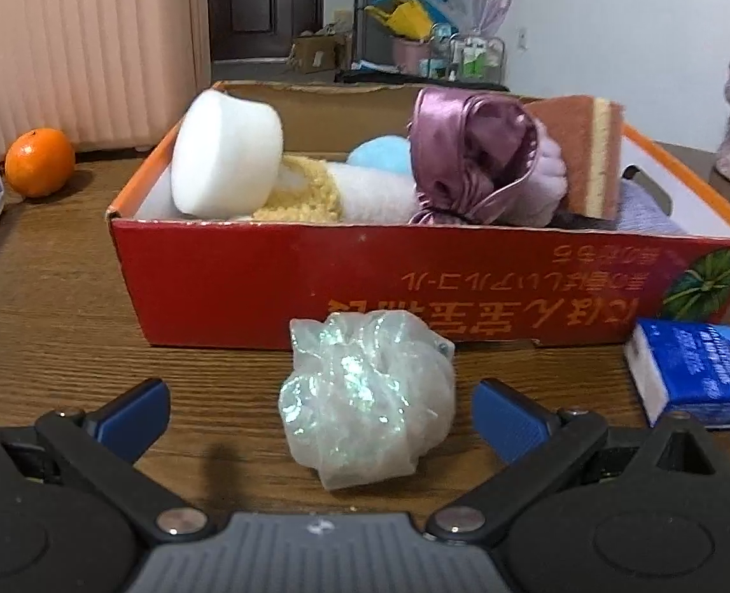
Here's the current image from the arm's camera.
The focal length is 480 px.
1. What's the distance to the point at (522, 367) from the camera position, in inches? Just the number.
8.4
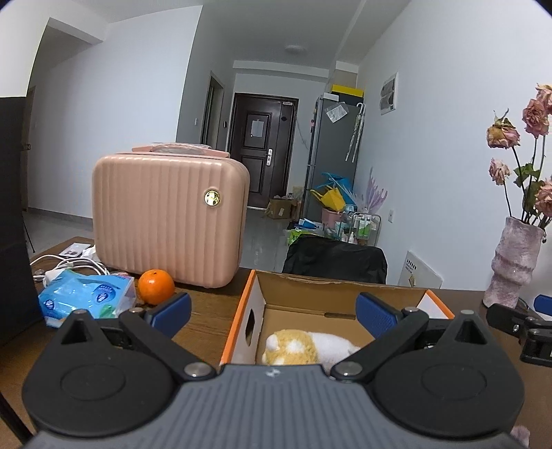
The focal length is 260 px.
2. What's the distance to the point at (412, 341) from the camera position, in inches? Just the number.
2.9
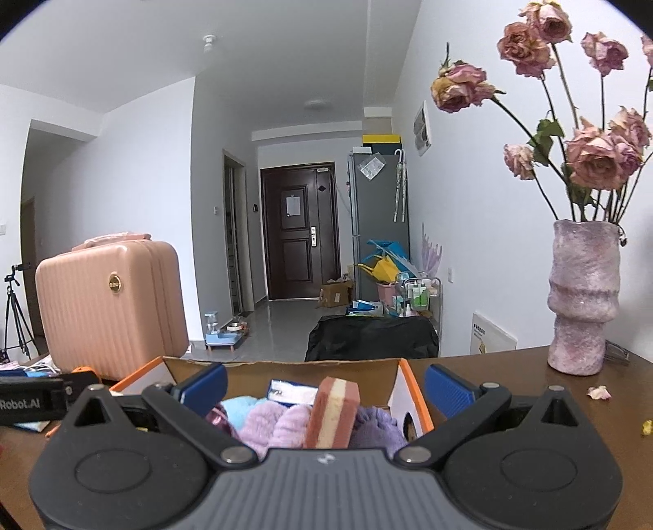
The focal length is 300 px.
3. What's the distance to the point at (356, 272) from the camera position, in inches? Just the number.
117.9
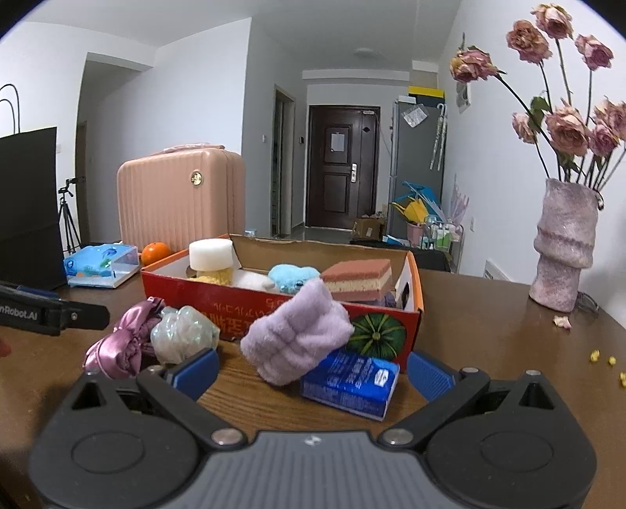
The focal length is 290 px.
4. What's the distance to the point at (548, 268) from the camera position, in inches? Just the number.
16.2
